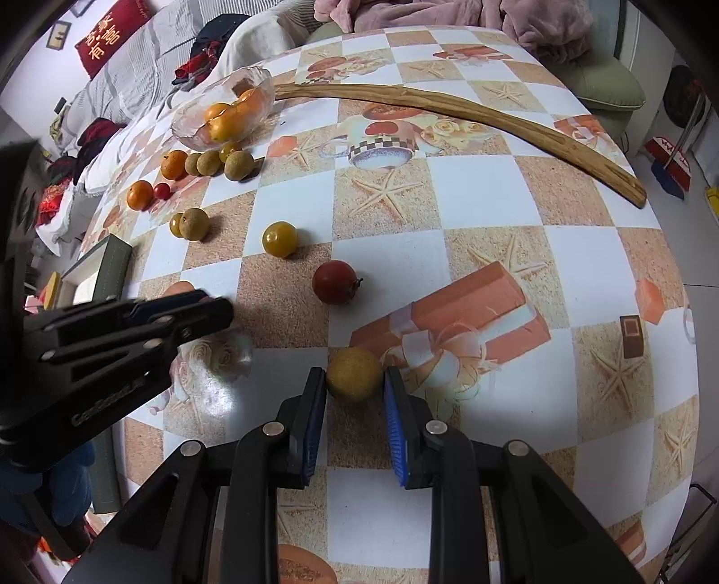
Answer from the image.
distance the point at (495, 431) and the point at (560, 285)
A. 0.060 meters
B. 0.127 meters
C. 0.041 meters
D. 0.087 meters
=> D
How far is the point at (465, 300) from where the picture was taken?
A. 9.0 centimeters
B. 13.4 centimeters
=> B
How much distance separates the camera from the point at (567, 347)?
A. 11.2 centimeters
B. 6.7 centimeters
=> A
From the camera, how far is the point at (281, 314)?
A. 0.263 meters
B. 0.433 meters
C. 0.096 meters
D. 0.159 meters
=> D
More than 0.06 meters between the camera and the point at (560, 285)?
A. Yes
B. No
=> A
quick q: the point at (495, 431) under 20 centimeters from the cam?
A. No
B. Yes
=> B
